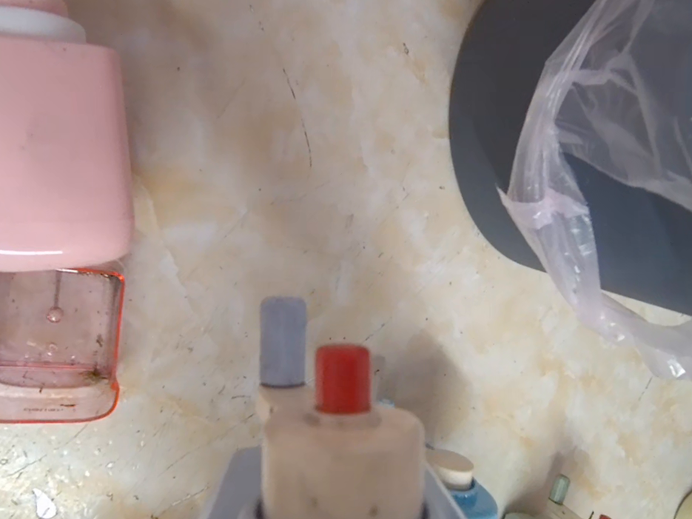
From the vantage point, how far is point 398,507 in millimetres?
69

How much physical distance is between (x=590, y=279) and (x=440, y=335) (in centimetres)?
11.3

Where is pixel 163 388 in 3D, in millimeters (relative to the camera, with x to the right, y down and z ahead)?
(-94, 63, 254)

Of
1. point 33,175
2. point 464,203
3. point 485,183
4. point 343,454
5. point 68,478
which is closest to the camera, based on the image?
point 343,454

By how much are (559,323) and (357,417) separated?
355 mm

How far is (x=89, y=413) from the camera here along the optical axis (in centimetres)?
23.8

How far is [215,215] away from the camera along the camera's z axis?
0.255m

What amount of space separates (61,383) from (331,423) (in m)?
0.209

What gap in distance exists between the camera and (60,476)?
0.236 metres

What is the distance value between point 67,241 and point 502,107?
0.687 ft

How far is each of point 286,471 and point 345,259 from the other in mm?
226

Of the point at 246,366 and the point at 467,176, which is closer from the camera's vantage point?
the point at 246,366

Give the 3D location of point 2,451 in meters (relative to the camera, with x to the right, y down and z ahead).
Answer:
(-0.159, 0.084, 0.224)

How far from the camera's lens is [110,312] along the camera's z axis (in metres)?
0.237

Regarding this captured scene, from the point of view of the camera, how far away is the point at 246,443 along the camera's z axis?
0.280 m

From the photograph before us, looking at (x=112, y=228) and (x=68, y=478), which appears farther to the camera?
(x=68, y=478)

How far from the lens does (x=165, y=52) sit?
0.235 m

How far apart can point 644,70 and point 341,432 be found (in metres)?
0.153

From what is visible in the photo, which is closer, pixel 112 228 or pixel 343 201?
pixel 112 228

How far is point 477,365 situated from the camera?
13.93 inches

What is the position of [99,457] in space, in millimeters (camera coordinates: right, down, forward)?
(-124, 94, 244)

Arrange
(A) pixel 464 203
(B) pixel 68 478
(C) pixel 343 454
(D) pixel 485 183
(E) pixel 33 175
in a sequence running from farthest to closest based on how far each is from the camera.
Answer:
(A) pixel 464 203 > (D) pixel 485 183 > (B) pixel 68 478 > (E) pixel 33 175 > (C) pixel 343 454

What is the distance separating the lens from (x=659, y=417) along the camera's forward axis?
474 millimetres
